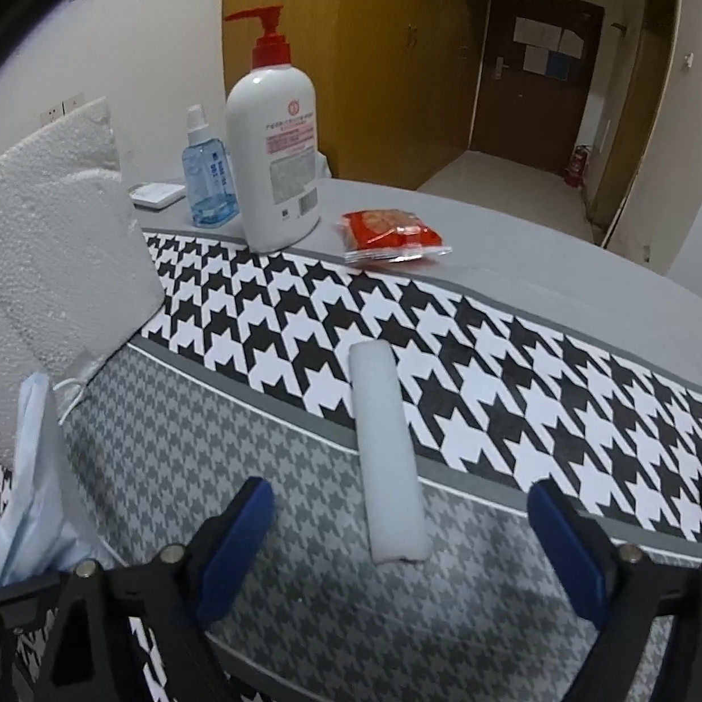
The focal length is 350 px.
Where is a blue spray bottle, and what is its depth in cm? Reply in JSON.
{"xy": [208, 180], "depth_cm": 24.9}
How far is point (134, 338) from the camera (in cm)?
18.9
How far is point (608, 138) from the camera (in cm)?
178.5
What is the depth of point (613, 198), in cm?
186.6
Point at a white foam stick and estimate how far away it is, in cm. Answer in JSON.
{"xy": [394, 501], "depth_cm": 13.2}
